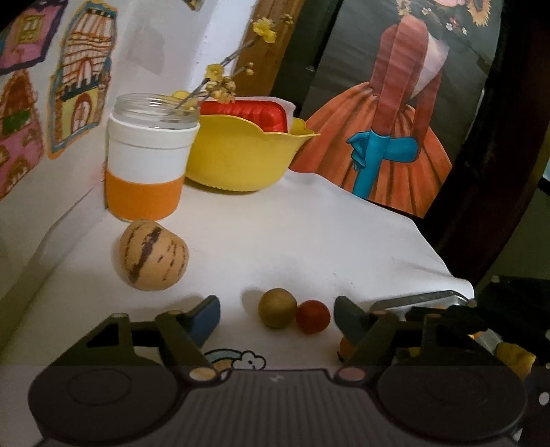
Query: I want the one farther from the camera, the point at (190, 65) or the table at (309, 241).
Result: The point at (190, 65) lies farther out.
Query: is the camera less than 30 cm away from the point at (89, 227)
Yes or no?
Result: yes
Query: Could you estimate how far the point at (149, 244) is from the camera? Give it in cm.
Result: 13.6 cm from the camera.
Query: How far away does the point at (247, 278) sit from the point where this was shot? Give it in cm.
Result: Roughly 20.5 cm from the viewpoint.
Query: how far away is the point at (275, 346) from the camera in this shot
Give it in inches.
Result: About 6.3 in from the camera.
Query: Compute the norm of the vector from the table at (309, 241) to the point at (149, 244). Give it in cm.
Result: They're about 18.8 cm apart.
